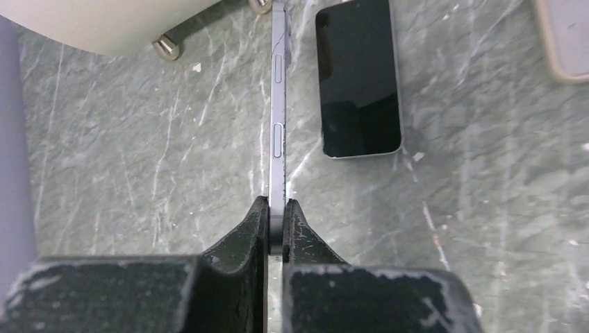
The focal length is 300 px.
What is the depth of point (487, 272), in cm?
22.4
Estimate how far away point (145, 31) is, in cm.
28.0
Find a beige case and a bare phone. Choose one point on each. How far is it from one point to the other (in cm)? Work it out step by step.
Beige case: at (563, 15), depth ≈ 22.0 cm
Bare phone: at (356, 59), depth ≈ 26.9 cm
Difference across the image ≈ 14.4 cm
Depth difference = 26.9 - 22.0 = 4.9 cm
Distance = √(difference across the image² + depth difference²) = √(14.4² + 4.9²) = 15.2 cm
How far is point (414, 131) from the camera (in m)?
0.253
